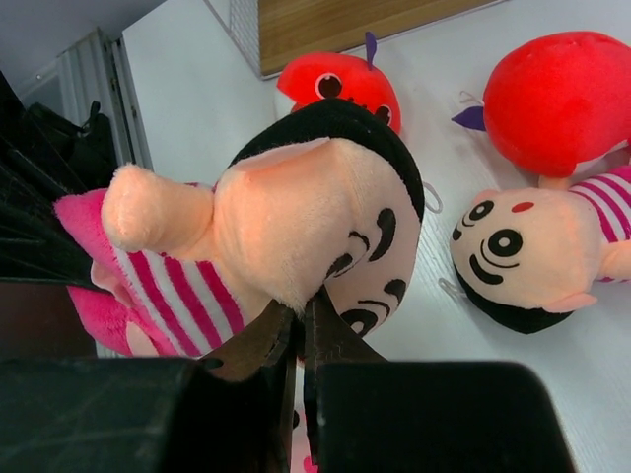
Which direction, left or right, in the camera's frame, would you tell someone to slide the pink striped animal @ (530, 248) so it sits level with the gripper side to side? Left.
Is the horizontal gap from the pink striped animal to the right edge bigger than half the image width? No.
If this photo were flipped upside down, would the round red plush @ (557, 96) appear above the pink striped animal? No.
